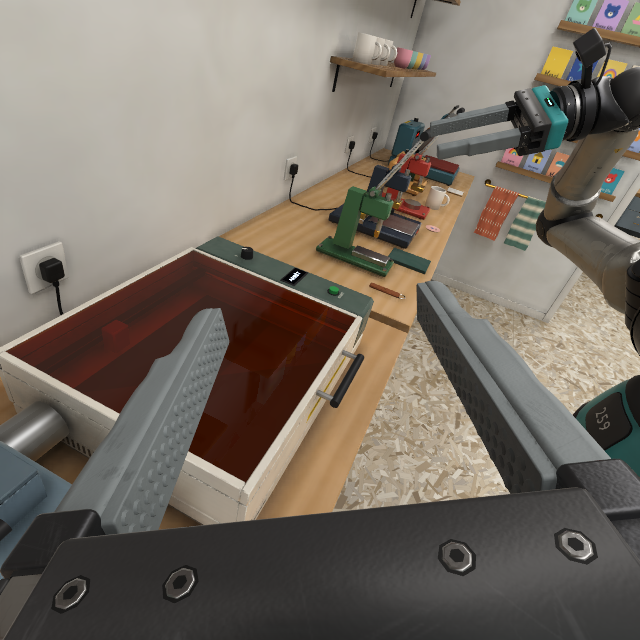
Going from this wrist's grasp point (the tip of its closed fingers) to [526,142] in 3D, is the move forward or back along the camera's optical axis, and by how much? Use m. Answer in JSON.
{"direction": "forward", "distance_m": 0.330}

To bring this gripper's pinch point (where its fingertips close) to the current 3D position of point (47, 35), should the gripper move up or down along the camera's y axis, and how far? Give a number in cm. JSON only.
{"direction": "up", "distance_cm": 45.2}

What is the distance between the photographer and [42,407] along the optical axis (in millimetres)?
581

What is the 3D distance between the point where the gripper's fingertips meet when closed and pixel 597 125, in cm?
52.2

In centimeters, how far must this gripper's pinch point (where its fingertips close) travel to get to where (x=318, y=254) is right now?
123.0

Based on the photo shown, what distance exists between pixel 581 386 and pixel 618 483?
9.918 feet

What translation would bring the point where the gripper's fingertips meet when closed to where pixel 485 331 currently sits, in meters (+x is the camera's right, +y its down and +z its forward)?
(0.050, 0.006, -0.047)

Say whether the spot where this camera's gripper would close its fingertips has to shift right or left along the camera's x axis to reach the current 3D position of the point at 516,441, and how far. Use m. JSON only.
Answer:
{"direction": "right", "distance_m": 0.041}

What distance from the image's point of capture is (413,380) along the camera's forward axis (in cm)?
229.3

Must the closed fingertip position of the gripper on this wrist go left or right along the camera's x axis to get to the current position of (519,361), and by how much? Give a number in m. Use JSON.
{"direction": "right", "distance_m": 0.053}

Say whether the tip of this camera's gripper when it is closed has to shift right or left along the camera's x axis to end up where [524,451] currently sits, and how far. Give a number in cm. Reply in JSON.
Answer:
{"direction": "right", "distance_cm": 4.1}

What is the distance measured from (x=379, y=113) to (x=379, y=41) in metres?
0.892

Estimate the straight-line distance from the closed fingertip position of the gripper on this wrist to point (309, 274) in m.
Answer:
0.792

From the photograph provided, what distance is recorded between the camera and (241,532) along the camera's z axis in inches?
2.33

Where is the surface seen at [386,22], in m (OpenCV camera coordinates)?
(0.337, -1.506, 2.013)

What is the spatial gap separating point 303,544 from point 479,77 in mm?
3166

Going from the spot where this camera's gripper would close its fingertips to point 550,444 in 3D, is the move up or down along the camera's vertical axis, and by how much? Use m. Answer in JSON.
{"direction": "down", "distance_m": 0.027}

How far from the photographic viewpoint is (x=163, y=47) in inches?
33.29

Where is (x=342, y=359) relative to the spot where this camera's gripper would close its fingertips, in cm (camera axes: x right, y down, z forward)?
(4.6, 8.3, 64.2)

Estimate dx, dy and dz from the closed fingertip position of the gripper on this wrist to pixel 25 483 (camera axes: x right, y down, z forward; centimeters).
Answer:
(-31.5, 17.8, 25.7)
